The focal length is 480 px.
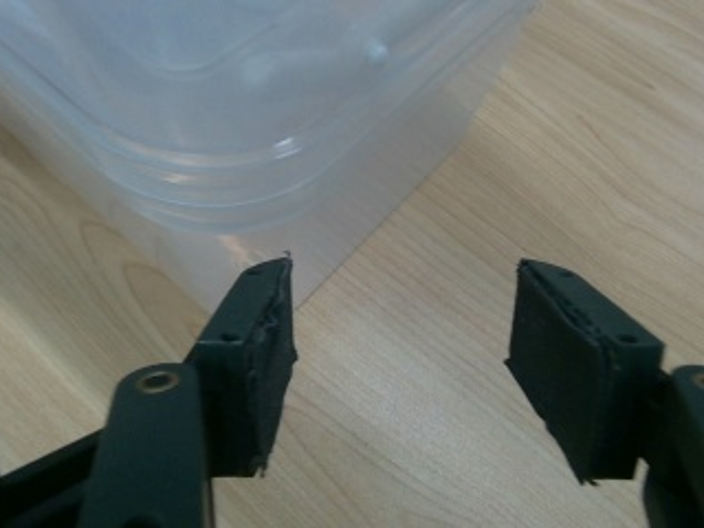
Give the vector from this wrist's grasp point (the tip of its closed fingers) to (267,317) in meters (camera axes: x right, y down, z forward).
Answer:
(-0.026, 0.001, -0.027)

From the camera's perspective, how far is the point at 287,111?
0.795 feet

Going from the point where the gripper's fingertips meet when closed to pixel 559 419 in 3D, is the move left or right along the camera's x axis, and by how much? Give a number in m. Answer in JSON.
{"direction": "right", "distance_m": 0.025}

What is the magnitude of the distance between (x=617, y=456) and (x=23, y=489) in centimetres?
8.4

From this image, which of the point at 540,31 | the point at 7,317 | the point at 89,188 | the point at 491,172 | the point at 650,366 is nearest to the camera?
the point at 650,366

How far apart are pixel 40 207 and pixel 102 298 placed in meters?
0.052

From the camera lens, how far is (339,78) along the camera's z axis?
0.255 meters

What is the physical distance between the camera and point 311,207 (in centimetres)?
22.3

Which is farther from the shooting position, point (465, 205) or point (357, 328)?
point (465, 205)

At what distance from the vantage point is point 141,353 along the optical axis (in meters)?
0.187

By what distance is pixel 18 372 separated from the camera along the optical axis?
0.586 ft

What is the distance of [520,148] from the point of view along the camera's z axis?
9.97 inches

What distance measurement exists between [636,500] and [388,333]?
4.62 inches

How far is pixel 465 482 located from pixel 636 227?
0.157 meters

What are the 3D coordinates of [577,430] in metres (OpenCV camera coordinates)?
(0.037, 0.027, 0.077)

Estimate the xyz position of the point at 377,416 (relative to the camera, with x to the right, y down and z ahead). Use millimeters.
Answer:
(10, 60, 187)

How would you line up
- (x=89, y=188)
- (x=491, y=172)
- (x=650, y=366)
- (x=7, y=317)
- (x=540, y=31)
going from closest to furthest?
(x=650, y=366) < (x=7, y=317) < (x=89, y=188) < (x=491, y=172) < (x=540, y=31)

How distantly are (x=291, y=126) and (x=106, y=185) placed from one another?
9.0cm

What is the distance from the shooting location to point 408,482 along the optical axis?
178 millimetres

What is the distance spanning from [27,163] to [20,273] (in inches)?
2.15

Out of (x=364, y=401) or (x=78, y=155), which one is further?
(x=78, y=155)

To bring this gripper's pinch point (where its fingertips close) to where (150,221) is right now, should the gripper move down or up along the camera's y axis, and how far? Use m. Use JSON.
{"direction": "up", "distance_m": 0.027}

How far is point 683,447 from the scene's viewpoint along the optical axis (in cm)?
6.0

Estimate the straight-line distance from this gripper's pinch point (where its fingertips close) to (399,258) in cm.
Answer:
10.6

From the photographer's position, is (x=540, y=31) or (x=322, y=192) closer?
(x=322, y=192)

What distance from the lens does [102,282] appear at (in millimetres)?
197

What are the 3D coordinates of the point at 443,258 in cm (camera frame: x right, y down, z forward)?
(4.2, -0.3, 22.0)
